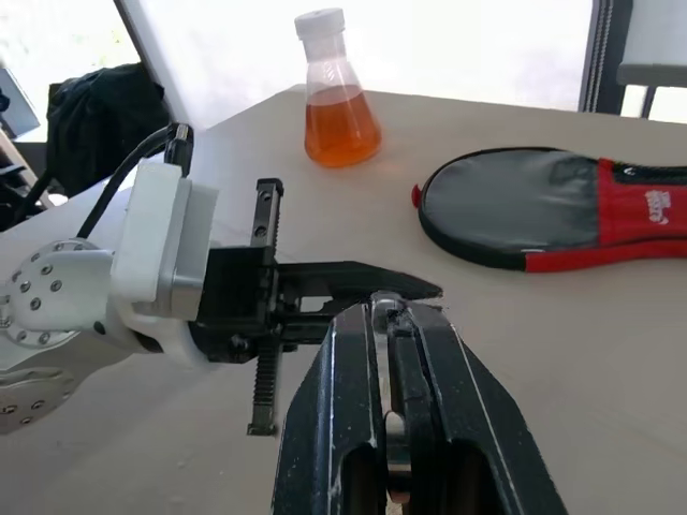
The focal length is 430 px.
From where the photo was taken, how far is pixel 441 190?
1.342 feet

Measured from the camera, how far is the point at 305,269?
207mm

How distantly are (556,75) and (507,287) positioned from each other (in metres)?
0.55

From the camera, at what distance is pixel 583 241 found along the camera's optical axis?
1.064 feet

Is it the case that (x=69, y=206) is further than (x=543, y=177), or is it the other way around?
(x=69, y=206)

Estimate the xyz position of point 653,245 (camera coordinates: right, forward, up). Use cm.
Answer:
(23.3, 31.0, 1.0)

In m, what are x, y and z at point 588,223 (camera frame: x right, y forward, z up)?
(0.202, 0.338, 0.028)

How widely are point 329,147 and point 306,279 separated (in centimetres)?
33.8

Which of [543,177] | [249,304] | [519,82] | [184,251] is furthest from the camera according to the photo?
[519,82]

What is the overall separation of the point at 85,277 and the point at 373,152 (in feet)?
1.28

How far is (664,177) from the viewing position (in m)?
0.36

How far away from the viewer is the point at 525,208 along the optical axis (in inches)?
14.53

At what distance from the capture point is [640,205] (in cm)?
33.5

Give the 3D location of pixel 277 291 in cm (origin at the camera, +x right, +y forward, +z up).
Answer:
(-2.9, 20.5, -1.6)

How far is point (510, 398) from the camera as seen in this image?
0.07 m

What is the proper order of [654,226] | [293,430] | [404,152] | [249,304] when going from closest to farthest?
[293,430] → [249,304] → [654,226] → [404,152]

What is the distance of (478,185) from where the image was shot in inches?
16.03

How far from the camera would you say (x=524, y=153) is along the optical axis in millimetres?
429

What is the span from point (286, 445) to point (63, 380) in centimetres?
20.2

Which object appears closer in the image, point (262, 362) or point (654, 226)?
point (262, 362)

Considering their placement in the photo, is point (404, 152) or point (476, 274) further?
point (404, 152)

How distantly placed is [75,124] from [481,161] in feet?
3.66

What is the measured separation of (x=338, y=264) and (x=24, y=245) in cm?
52.3
